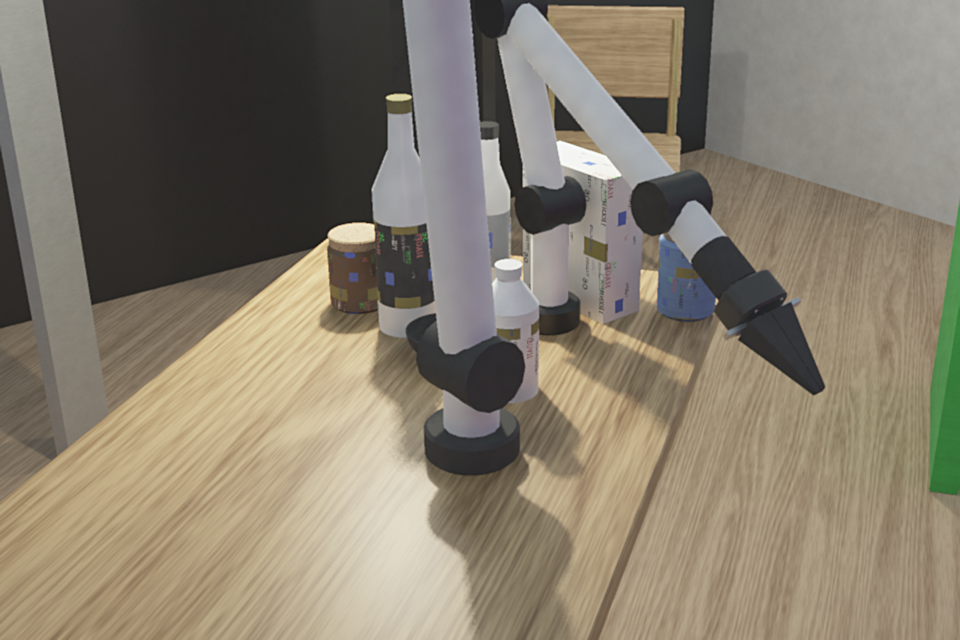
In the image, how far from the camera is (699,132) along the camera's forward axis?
522.4 cm

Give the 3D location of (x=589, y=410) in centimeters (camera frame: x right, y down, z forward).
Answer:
(12.3, 10.2, 138.6)

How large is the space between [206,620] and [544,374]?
0.551m

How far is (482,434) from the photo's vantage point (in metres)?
1.266

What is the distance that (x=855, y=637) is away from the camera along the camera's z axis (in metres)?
2.353

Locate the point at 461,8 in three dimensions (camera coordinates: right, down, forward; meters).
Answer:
(-0.016, -0.272, 1.076)

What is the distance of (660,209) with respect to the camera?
131.4 centimetres

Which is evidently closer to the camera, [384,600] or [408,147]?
[384,600]

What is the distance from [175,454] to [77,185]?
2.600 meters

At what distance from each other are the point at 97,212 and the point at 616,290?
2.569m

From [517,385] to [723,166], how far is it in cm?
397.0

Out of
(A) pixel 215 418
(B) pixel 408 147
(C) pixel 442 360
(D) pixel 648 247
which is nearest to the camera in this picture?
(C) pixel 442 360

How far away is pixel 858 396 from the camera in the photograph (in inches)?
127.22

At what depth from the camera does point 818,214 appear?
4505 mm

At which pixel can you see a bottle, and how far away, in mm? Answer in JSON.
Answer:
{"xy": [401, 227], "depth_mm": 1505}

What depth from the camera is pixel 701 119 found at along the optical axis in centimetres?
520.5

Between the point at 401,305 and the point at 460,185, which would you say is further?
the point at 401,305

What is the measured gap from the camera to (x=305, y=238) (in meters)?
4.233
